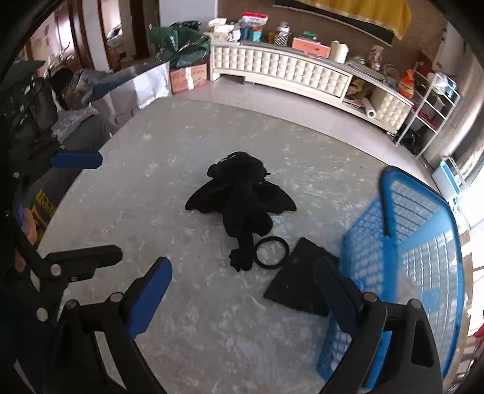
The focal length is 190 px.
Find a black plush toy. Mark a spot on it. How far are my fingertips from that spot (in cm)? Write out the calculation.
Where the fingertips would meet: pixel (245, 257), depth ≈ 12.9 cm
Black plush toy: pixel (237, 192), depth ≈ 22.3 cm
Ahead = object depth − fingertip depth = 22.3 − 12.9 = 9.4 cm
Right of the fingertips ≈ -0.8 cm
Down from the fingertips ≈ -5.3 cm
Total distance = √(ahead² + right² + down²) = √(9.4² + (-0.8)² + (-5.3)²) = 10.8 cm
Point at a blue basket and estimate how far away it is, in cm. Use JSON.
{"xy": [387, 260], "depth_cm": 10.3}
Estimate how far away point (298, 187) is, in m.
0.289
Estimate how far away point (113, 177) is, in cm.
28.3
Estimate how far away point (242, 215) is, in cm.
22.0
